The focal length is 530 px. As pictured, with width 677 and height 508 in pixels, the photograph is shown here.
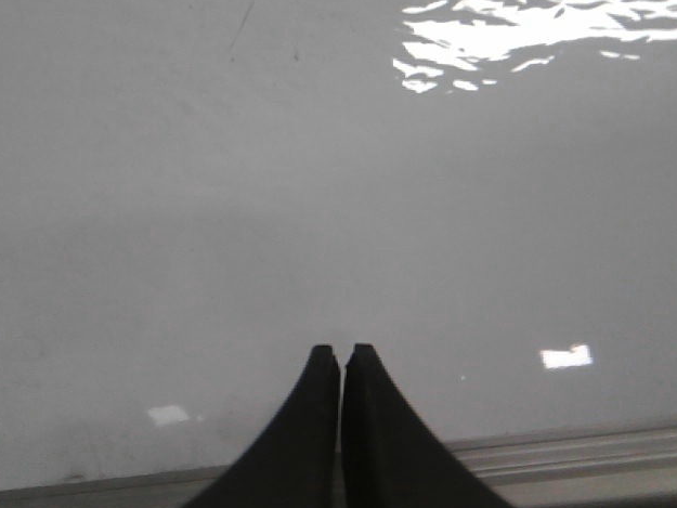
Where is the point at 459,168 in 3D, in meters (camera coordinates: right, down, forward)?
(0.034, -0.024, 0.150)

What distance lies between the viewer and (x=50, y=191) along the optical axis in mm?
171

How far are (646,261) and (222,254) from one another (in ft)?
0.385

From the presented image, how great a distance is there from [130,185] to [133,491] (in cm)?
8.9

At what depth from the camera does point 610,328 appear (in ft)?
0.459

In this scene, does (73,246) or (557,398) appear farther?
(73,246)

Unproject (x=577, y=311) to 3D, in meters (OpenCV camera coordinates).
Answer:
(0.063, 0.015, 0.142)

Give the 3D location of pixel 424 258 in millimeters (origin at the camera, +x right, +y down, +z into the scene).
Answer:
(24, 1, 149)

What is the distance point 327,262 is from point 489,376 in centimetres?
5.3

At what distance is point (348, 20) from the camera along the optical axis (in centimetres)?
15.8

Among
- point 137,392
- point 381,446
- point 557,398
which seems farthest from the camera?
point 137,392

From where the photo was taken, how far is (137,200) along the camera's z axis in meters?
0.166

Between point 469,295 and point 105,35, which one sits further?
point 105,35

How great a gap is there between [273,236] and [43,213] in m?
0.076

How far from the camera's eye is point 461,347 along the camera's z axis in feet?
0.478

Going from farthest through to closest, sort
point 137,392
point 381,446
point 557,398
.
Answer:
point 137,392, point 557,398, point 381,446

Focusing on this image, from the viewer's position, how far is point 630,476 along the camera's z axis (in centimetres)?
13.4

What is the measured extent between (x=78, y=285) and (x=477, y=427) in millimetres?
124

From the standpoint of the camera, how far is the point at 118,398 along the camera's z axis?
16.2 centimetres

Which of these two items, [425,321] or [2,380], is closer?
[425,321]

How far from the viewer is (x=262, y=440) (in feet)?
0.256

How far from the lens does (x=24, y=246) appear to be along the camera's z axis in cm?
17.1

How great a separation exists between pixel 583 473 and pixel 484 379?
0.032m
